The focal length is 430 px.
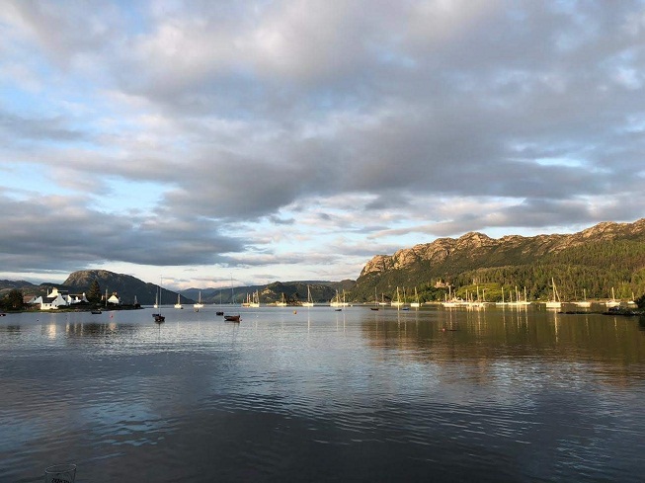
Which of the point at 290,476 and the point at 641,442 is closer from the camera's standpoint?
the point at 290,476

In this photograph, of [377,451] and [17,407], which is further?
[17,407]

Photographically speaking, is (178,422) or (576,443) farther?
(178,422)

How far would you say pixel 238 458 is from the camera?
1018 inches

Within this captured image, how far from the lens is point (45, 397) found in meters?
41.6

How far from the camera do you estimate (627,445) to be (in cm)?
2711

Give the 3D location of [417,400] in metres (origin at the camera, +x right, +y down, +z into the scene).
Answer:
(8.68, 14.56, 39.31)

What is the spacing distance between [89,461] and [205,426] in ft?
28.3

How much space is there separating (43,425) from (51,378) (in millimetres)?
22450

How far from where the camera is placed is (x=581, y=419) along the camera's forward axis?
33.0 m

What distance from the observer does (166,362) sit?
64812mm

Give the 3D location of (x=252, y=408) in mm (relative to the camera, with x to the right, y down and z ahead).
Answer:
(-6101, 14523, 37344)

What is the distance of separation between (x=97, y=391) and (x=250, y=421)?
20667 millimetres

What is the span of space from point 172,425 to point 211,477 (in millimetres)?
10868

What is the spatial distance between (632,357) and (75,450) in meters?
73.3

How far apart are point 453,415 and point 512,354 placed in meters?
43.5

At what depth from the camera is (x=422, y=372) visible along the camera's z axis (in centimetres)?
5347

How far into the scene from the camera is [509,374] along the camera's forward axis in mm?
51969

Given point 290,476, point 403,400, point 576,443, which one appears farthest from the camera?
point 403,400

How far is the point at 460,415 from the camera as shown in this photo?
3419cm

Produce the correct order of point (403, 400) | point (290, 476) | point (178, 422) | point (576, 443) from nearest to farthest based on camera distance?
point (290, 476) → point (576, 443) → point (178, 422) → point (403, 400)

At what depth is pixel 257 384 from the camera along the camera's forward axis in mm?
48031

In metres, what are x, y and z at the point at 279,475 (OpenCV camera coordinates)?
(-2.36, 12.71, 23.31)
